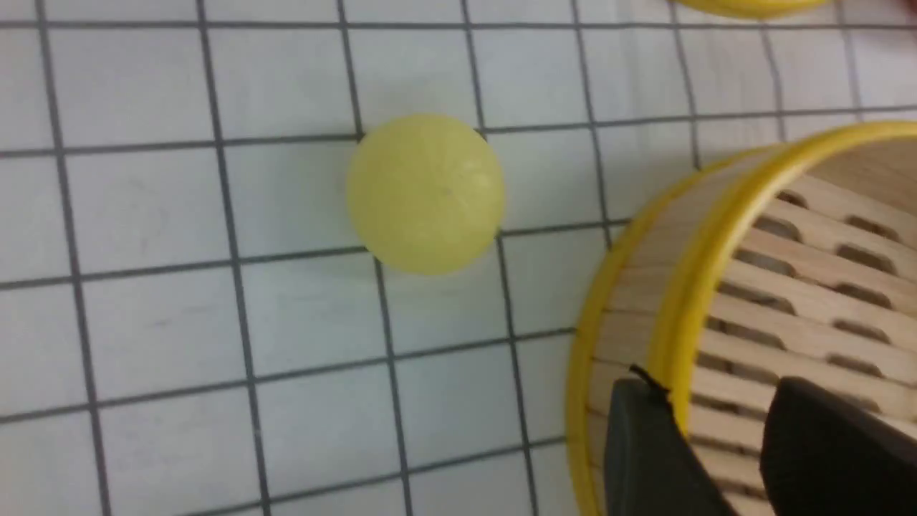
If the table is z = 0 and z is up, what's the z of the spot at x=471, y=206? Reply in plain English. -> It's 3.8 cm up.
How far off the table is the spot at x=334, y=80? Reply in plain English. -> It's 0.0 cm up.
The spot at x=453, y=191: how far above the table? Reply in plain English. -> It's 3.9 cm up.
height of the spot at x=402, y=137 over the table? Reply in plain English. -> It's 3.6 cm up.
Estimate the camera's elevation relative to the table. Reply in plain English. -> It's 24.5 cm up.
